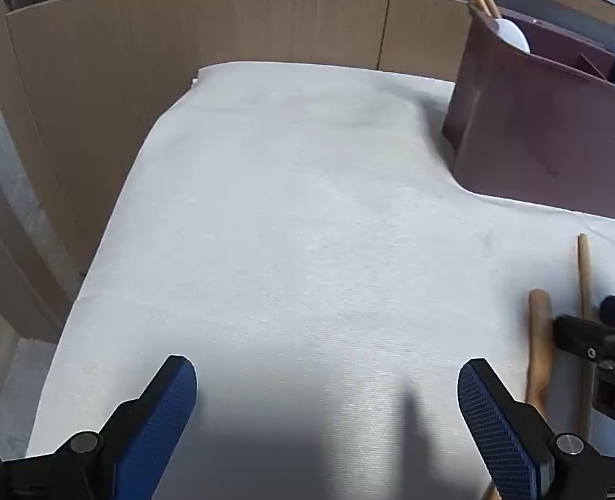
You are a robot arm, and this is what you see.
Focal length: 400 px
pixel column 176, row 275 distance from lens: 19 cm
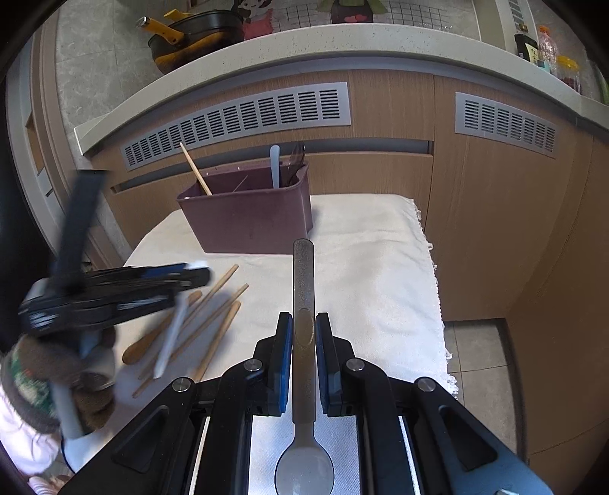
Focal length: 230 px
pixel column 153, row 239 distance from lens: 44 cm
